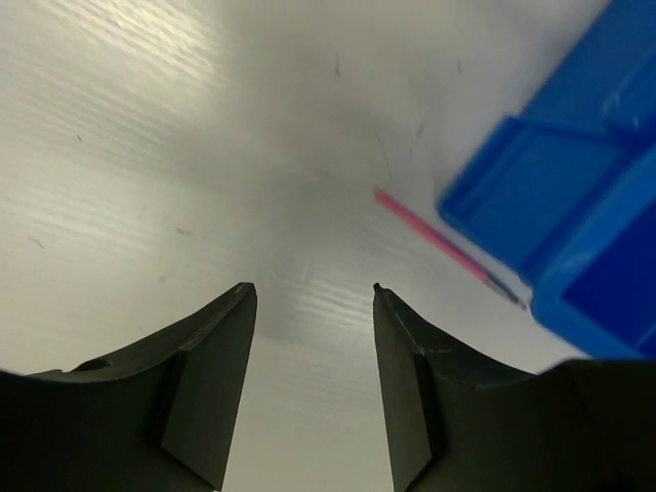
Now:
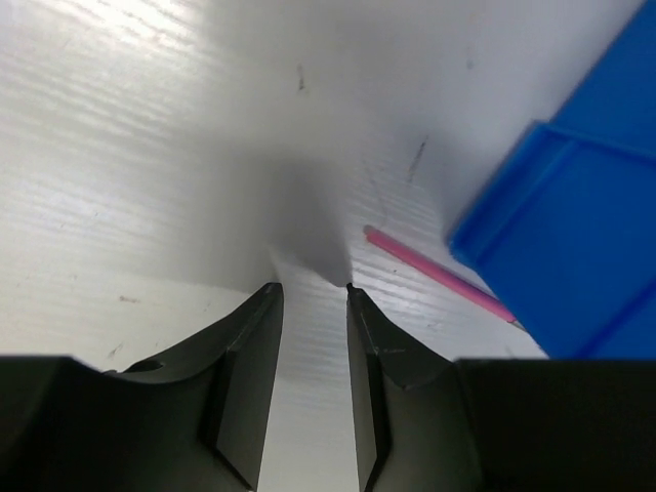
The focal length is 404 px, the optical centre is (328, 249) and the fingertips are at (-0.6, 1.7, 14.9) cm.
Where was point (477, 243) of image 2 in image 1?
[461, 208]
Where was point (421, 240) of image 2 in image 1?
[417, 201]
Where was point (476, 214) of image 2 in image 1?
[461, 184]
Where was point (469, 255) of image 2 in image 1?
[455, 217]
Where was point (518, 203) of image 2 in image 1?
[492, 172]
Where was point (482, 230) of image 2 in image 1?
[465, 195]
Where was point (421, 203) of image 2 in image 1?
[419, 171]
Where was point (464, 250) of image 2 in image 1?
[451, 213]
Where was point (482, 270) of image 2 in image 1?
[465, 229]
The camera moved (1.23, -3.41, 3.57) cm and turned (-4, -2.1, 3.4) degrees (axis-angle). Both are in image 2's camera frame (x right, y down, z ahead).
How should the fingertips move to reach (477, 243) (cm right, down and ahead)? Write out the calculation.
In image 1: (461, 208)
Lens distortion: small
Corrected for the turn = (461, 208) rotated by (4, 2.1, -3.4) degrees = (476, 170)
Disparity in y = 170 - 243 = -73 px
Pixels from centre = 170 - 249 = -79 px
Depth = (focal length · move down - pixels from centre · move ahead) / disparity = (404 · (-3.41) - (-79) · 3.57) / (-73) = (-1377.64 - (-282.03)) / (-73) = -1095.61 / (-73) = 15.0 cm
Right of the camera = (x - centre x) · depth / focal length = (477 - 328) · 15.0 / 404 = 5.5 cm
Down from the camera = (y - centre y) · depth / focal length = (243 - 249) · 15.0 / 404 = -0.2 cm
From the fingertips = (right, down, depth) - fingertips = (5.5, -0.2, 15.0) - (-0.6, 1.7, 14.9) = (6.1, -1.9, 0.1) cm
If I closed now, would that point be between the fingertips? no
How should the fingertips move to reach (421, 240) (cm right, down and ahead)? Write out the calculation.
In image 1: (417, 201)
Lens distortion: small
Corrected for the turn = (417, 201) rotated by (4, 2.1, -3.4) degrees = (430, 166)
Disparity in y = 166 - 240 = -74 px
Pixels from centre = 166 - 249 = -83 px
Depth = (focal length · move down - pixels from centre · move ahead) / disparity = (404 · (-3.41) - (-83) · 3.57) / (-74) = (-1377.64 - (-296.31)) / (-74) = -1081.33 / (-74) = 14.6 cm
Right of the camera = (x - centre x) · depth / focal length = (421 - 328) · 14.6 / 404 = 3.4 cm
Down from the camera = (y - centre y) · depth / focal length = (240 - 249) · 14.6 / 404 = -0.3 cm
From the fingertips = (right, down, depth) - fingertips = (3.4, -0.3, 14.6) - (-0.6, 1.7, 14.9) = (4.0, -2.0, -0.3) cm
If I closed now, would that point be between the fingertips? maybe
